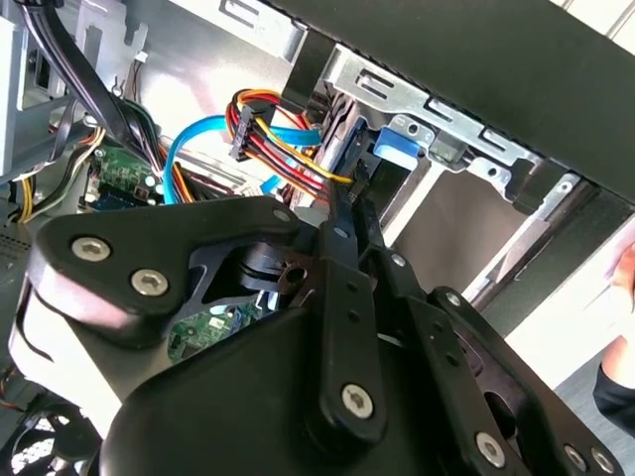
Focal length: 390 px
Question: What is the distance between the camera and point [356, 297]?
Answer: About 3.6 in

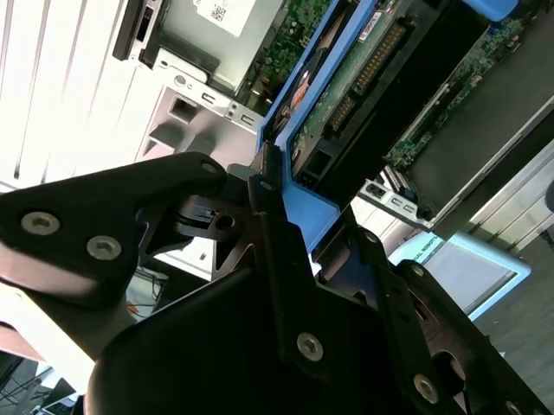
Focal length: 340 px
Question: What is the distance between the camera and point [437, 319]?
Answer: About 4.1 in

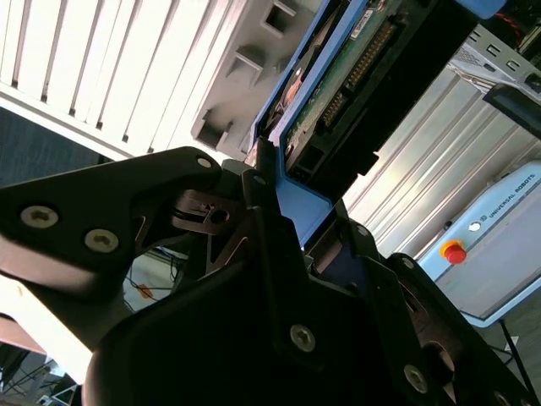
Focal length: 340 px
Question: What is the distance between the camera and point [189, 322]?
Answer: About 2.6 in

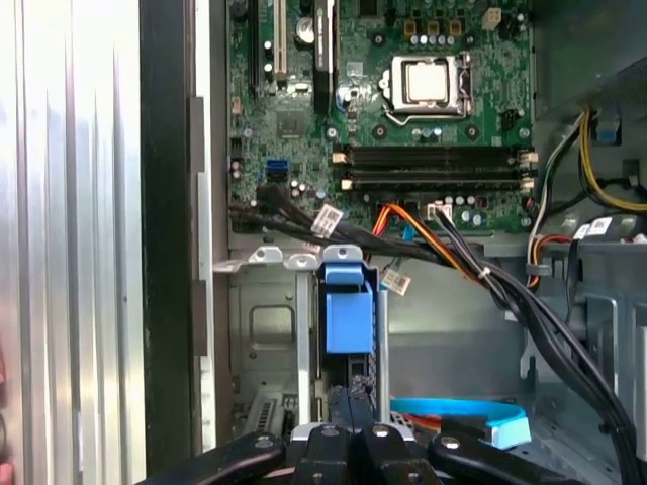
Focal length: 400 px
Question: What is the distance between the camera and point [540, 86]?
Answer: About 12.9 in

